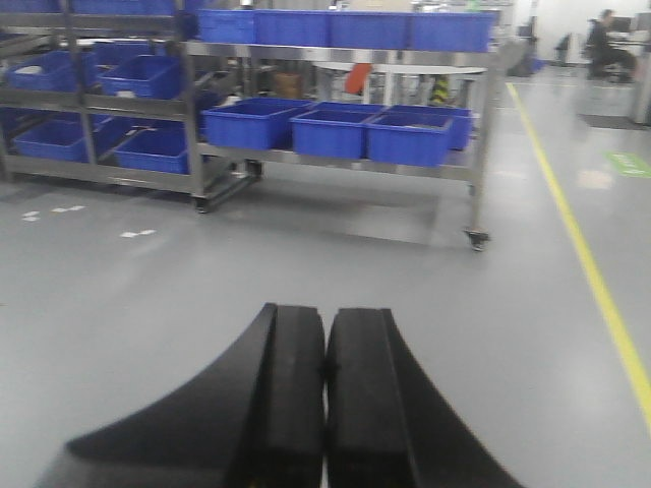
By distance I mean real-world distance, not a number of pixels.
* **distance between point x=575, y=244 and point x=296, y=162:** 1.4 m
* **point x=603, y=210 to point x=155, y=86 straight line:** 2.5 m
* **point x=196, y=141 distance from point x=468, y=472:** 2.6 m
